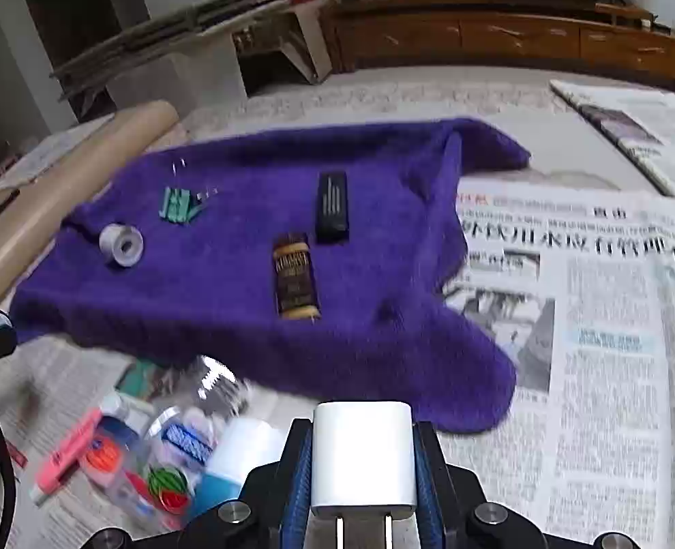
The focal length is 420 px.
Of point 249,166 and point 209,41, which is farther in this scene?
point 209,41

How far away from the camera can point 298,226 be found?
293 millimetres

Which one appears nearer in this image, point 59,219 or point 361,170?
point 361,170

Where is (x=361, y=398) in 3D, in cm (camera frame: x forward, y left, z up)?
(17.9, -1.0, -5.4)

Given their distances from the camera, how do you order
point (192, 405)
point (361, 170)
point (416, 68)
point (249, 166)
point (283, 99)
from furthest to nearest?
point (416, 68) → point (283, 99) → point (249, 166) → point (361, 170) → point (192, 405)

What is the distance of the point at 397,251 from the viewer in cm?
25.2

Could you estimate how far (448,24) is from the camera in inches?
66.25

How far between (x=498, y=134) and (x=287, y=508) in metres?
0.29

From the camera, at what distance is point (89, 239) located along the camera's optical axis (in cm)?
35.2

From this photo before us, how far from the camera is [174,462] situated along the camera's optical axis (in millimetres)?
153

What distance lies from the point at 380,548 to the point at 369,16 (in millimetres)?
2170

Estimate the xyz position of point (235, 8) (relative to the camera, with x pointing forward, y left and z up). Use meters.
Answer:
(1.313, 0.388, 1.003)

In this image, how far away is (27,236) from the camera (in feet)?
1.33

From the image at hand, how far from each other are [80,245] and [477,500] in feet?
1.28

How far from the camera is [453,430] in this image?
6.50 inches

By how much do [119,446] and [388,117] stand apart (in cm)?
38.6

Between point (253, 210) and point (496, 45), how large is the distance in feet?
6.13

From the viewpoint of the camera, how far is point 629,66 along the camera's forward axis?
4.683ft

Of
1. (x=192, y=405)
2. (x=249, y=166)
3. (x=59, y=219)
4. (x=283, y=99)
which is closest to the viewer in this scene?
(x=192, y=405)

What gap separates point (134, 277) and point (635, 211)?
1.219 feet

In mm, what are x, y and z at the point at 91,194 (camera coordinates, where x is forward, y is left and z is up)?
(486, 327, 115)

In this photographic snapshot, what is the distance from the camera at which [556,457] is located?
14.5cm

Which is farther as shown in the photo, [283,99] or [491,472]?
[283,99]
